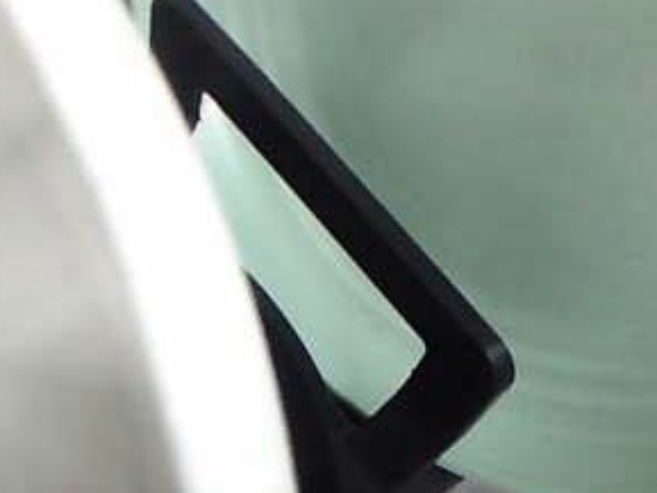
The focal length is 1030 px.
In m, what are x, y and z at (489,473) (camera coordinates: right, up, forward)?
(0.034, -0.048, 0.221)

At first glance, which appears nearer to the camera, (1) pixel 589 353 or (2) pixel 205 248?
(2) pixel 205 248

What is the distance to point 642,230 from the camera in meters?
0.21

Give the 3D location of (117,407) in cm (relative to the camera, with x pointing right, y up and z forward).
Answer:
(-2.5, -1.9, 11.9)

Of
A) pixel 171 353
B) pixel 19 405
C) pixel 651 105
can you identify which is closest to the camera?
pixel 171 353

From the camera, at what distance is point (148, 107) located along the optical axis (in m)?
0.08

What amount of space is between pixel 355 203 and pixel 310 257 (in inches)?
1.93

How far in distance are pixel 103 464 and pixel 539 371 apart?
120 millimetres

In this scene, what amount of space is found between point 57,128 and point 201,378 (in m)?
0.02

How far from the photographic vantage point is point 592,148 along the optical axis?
0.692 ft

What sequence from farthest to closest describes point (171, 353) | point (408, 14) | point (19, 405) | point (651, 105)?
point (408, 14) > point (651, 105) > point (19, 405) > point (171, 353)

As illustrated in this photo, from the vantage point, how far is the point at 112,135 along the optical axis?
0.08m

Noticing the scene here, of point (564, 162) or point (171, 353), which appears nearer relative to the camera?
point (171, 353)

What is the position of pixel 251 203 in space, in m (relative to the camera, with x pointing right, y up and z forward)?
(-0.018, 0.010, 0.246)

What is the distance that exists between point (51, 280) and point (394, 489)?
11.9cm

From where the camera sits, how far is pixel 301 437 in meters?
0.23

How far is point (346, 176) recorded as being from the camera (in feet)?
0.65

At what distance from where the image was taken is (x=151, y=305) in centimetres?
7.5

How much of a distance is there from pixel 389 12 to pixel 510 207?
0.165ft

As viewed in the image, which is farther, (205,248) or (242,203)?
(242,203)

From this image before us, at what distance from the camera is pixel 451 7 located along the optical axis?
0.733 ft

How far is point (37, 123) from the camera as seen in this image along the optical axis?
4.47 inches
